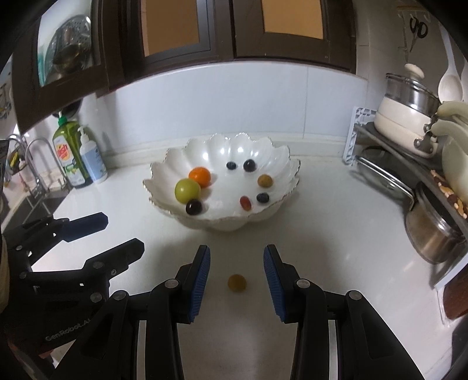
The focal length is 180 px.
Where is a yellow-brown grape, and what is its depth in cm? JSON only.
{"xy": [237, 282], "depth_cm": 20.4}
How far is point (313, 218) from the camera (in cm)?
29.6
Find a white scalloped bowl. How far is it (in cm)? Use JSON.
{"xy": [281, 157], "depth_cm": 35.2}
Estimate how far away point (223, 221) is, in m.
0.22
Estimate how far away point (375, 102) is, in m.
0.34
